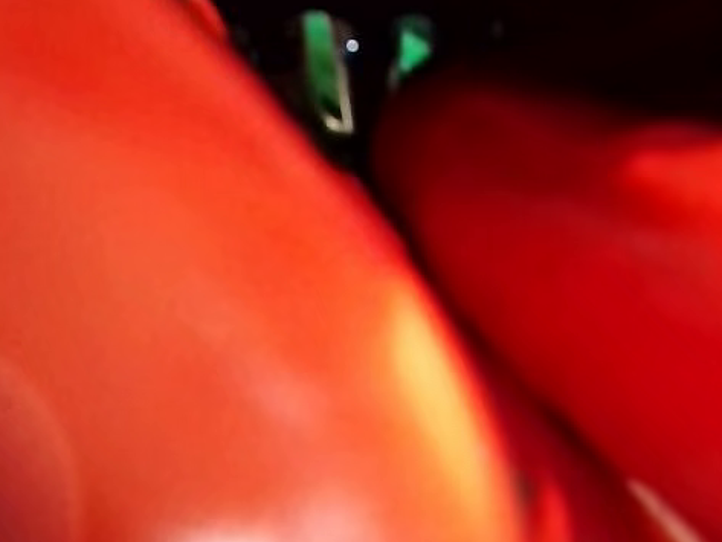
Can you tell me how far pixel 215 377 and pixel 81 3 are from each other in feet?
0.192

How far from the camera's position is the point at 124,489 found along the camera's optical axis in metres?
0.056

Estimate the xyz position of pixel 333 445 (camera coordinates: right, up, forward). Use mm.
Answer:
(-4, -24, 66)

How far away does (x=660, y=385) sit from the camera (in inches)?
2.77

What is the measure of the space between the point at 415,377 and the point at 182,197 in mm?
43

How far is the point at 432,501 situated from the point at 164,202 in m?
0.058

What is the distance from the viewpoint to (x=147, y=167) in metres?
0.070

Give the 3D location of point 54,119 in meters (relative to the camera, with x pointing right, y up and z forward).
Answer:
(-0.040, 0.020, 0.067)

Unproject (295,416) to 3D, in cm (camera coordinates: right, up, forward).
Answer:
(-0.9, -2.0, 6.6)

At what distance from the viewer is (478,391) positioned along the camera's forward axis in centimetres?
6.6

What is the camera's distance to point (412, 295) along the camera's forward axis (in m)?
0.066

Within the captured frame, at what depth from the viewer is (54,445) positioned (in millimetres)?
57

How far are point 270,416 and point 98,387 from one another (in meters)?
0.020

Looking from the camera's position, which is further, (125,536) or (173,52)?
(173,52)

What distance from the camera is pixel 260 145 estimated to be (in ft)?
0.236

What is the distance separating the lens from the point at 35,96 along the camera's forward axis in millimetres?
67

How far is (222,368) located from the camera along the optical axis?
0.216 ft

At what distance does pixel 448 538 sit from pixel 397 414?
0.73 inches
